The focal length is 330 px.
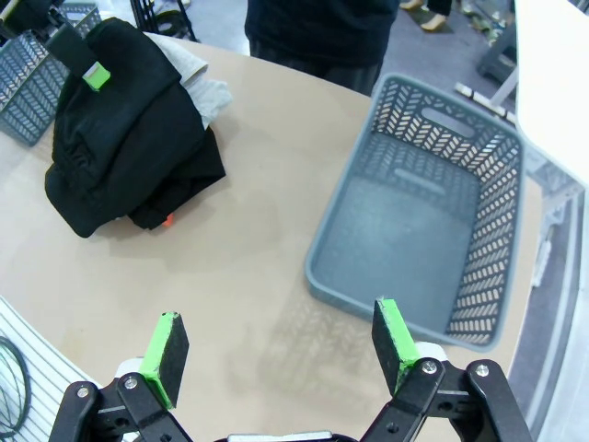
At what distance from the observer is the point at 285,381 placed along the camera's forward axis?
0.39 m

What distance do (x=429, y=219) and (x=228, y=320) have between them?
1.032 ft

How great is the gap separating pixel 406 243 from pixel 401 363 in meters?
0.38

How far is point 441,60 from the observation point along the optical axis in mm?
1779

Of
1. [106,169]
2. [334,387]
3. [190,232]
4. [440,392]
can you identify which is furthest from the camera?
[190,232]

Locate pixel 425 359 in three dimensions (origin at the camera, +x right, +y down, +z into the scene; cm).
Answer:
(4.1, 4.1, 9.4)

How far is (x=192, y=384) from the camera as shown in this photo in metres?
0.39

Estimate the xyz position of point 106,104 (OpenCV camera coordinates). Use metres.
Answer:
(-0.211, -0.140, 0.318)

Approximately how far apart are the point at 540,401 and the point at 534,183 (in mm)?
1337

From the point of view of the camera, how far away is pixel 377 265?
43.9 cm

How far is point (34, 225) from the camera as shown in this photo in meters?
0.45

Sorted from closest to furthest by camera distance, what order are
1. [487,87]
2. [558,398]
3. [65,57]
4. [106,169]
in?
1. [65,57]
2. [106,169]
3. [558,398]
4. [487,87]

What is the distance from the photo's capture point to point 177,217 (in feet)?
1.50

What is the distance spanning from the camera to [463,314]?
0.38m

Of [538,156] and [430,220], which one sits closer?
[430,220]

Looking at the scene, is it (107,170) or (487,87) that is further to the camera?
(487,87)

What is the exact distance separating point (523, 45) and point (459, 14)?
1899mm

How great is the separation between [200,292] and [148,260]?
89 mm

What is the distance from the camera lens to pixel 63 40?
0.680 feet

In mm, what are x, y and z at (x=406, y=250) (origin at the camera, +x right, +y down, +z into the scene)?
(156, 29, 447)

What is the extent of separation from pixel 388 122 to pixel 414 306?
0.891 ft

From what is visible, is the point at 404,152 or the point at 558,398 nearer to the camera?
the point at 404,152

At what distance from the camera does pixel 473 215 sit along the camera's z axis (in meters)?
0.47
